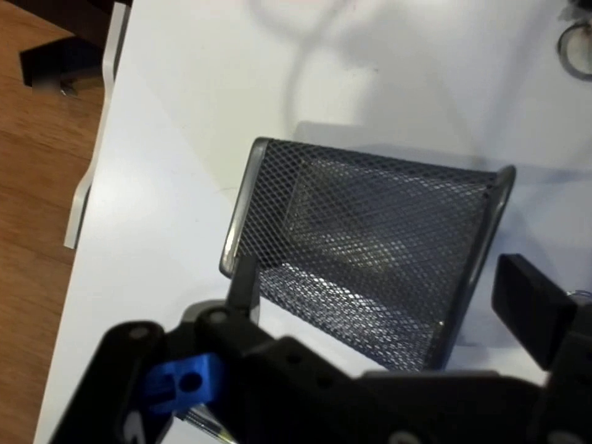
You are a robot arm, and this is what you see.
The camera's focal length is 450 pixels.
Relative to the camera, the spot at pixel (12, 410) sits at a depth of 48.7 in.
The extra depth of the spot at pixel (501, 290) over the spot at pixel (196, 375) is 1.7 in.
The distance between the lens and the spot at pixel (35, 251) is 46.2 in.
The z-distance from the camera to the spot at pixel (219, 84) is 10.9 in.
